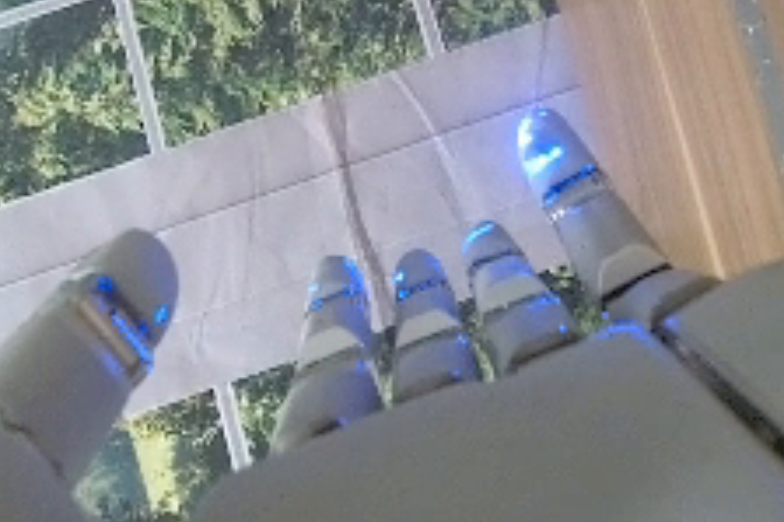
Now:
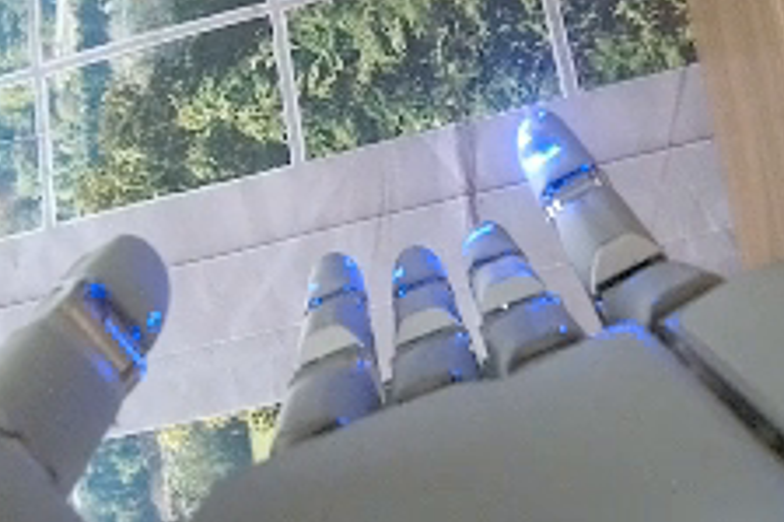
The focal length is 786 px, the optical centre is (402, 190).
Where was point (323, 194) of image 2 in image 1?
[189, 182]
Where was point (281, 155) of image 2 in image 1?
[139, 145]
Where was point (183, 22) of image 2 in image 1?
[13, 8]
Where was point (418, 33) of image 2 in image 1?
[274, 2]
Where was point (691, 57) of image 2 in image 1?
[552, 9]
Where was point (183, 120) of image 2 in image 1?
[24, 116]
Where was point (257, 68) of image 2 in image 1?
[102, 52]
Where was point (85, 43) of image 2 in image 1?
out of view
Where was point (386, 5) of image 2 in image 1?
out of view
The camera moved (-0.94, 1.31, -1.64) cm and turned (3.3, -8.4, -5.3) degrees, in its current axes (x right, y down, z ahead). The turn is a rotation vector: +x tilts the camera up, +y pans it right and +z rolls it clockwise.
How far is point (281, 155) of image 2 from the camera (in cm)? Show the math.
Match in image 1: (139, 145)
Lens distortion: small
With the camera's turn undone = (139, 145) rotated by (-3.3, 8.4, 5.3) degrees = (265, 173)
Shift in y = 173 - 155 = 18 px
Pixels from centre = 173 - 190 = -17 px
Depth = (focal length · move down - pixels from centre · move ahead) / shift = (786 · 1.31 - (-17) · (-1.64)) / 18 = (1029.66 - 27.88) / 18 = 1001.78 / 18 = 55.7 cm
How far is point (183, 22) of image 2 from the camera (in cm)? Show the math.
Match in image 1: (13, 8)
Lens distortion: small, but non-square pixels can throw off triangulation
Depth ≈ 58.5 cm
